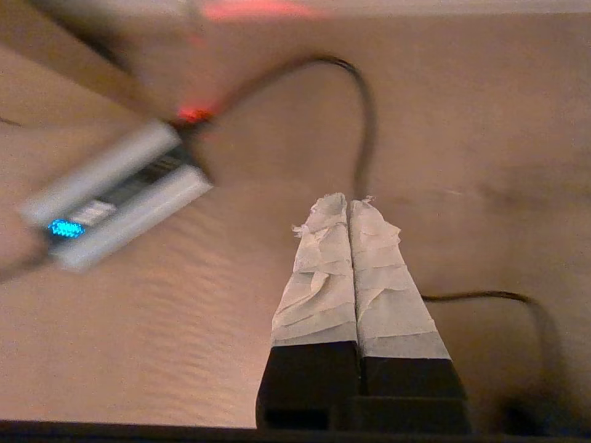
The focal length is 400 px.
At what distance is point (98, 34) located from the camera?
55.7cm

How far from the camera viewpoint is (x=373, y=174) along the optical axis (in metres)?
0.619

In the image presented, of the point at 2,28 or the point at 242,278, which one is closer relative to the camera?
the point at 2,28

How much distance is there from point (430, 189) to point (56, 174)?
0.562 m

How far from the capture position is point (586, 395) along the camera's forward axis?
669 mm

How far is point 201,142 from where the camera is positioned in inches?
23.65

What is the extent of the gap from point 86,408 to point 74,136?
1.369ft

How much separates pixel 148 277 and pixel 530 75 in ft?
2.202

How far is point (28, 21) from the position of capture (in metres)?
0.316

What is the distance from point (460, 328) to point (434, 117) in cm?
34.1

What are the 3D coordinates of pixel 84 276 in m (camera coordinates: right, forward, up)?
(-0.318, 0.607, -0.083)

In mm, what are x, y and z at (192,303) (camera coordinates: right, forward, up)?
(-158, 619, -126)

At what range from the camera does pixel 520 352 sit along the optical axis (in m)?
0.655

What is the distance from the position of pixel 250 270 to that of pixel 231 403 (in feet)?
0.715

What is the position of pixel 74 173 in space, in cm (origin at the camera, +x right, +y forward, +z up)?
(-32.3, 59.3, 7.1)

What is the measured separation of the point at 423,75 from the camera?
0.613 m

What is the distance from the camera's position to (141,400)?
629mm

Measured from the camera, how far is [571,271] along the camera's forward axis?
25.62 inches

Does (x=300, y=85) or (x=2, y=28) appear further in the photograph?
(x=300, y=85)

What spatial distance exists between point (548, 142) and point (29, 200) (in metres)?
0.801
